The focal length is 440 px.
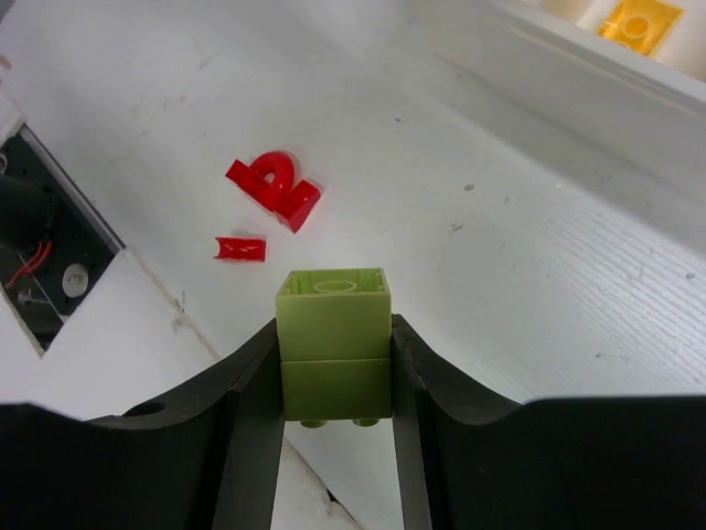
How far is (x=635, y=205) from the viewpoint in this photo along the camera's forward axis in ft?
0.802

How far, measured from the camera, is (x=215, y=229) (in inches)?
13.34

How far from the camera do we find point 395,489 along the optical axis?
0.267 metres

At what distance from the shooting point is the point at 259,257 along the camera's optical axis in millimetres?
316

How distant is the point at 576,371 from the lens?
24.3 centimetres

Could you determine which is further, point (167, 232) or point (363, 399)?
point (167, 232)

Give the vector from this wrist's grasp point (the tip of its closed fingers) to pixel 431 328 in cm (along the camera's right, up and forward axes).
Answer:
(5.3, -1.9, 12.4)

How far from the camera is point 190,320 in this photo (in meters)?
0.334

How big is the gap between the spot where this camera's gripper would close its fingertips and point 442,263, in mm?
143

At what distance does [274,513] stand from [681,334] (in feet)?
0.881

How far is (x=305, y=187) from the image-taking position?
307 mm

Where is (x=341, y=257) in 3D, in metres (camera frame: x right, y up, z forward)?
(-0.009, 0.007, 0.301)

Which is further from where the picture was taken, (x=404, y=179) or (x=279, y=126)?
(x=279, y=126)

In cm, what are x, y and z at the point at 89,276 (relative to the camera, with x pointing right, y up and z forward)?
(-22.8, -0.7, 37.1)

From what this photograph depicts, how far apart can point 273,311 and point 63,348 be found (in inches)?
8.18

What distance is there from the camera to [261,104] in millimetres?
340

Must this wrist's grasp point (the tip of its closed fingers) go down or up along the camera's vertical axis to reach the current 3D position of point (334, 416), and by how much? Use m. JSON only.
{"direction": "down", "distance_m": 0.024}

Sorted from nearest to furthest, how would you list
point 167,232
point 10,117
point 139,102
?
1. point 167,232
2. point 139,102
3. point 10,117

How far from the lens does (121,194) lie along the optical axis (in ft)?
1.238

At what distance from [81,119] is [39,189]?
77 millimetres

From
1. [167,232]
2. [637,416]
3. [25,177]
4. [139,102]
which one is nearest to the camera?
[637,416]

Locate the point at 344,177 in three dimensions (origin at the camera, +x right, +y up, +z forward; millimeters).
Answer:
(-7, 64, 308)

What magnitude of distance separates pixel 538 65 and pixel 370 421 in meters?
0.190

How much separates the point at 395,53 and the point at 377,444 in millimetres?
266

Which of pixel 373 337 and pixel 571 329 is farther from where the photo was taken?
pixel 571 329

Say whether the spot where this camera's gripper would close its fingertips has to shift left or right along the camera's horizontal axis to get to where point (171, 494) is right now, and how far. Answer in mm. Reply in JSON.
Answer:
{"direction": "left", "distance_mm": 19}

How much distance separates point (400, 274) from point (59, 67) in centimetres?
41.0
